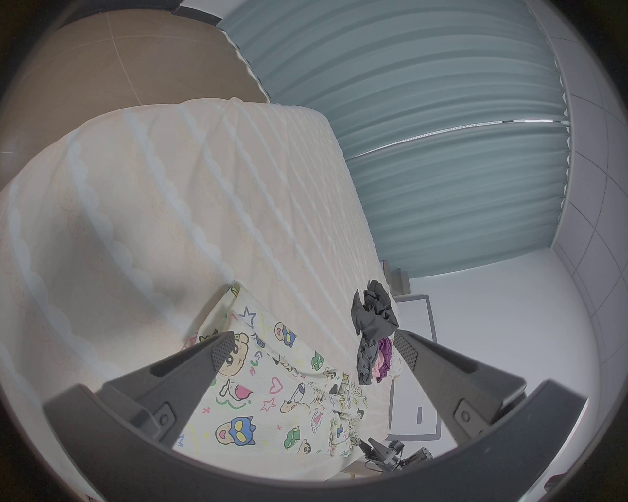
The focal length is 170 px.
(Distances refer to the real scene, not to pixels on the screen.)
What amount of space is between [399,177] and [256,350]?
1534 millimetres

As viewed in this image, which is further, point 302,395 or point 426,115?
point 426,115

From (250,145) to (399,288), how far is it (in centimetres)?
215.0

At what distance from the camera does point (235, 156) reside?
23.0 cm

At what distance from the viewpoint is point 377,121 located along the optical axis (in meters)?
1.016

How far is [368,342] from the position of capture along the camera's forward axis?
588 mm

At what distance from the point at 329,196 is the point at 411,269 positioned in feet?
6.180

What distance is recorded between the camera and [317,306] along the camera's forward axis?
362mm

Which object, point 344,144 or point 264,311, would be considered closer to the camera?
point 264,311

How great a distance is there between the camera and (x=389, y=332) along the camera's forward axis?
2.117 ft

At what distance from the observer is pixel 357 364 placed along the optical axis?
0.522m

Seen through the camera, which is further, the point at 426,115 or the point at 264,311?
the point at 426,115

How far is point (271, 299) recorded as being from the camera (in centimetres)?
24.7

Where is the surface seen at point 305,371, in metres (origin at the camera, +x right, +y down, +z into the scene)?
(-0.014, 0.215, 0.264)

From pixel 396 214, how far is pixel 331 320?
142.7 centimetres

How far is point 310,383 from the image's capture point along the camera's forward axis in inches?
9.64

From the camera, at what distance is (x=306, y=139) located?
51.2 cm

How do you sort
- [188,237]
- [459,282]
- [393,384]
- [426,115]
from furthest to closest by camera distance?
[459,282]
[393,384]
[426,115]
[188,237]

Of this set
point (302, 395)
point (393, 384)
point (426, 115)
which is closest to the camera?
point (302, 395)

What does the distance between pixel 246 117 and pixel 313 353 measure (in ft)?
1.549

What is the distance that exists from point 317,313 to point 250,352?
22.2 centimetres

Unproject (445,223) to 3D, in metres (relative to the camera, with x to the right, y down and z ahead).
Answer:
(1.307, -0.275, 1.407)

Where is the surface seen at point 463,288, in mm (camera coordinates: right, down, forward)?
(1761, 432, 1551)
